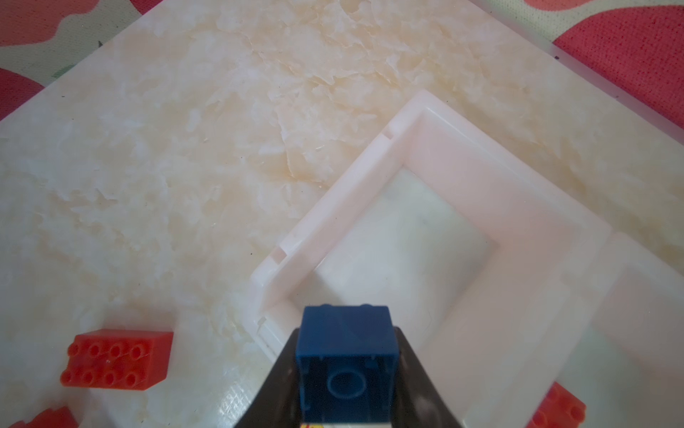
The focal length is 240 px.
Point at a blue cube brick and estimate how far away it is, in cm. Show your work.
Location: (347, 348)
Endpoints: (297, 364), (397, 363)
Span in pixels = sqrt((397 - 297)**2 + (364 - 363)**2) = 100 px
Physical span ~ 3.2 cm
Distance from the camera = focal length * physical span / span in pixels = 240 * 3.2 / 100 = 7.7 cm
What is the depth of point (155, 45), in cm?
26.9
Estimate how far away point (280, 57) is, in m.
0.255
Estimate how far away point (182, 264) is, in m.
0.209
